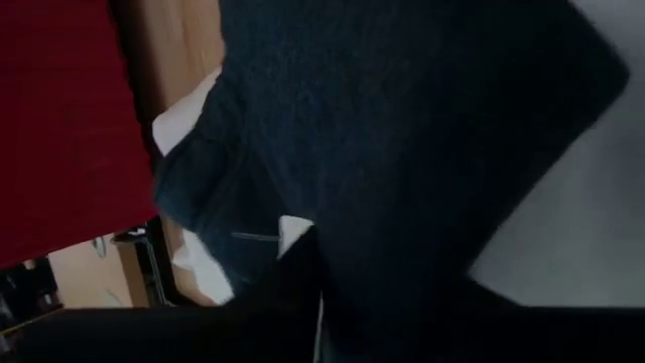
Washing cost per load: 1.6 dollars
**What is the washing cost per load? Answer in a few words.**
1.6 dollars

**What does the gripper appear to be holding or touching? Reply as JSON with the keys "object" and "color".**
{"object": "cloth", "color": "dark blue"}

**I want to know how far the spot at <202, 267> is from the camera. In millimeters, please.**
Its depth is about 276mm.

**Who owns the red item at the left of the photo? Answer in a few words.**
Can't tell from the photo.

**How far from the spot at <202, 267> is point <225, 95>? In millimeters, please.**
That's roughly 178mm.

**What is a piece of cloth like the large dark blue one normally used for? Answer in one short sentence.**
Fabric like this is normally used for clothing, towels or covers.

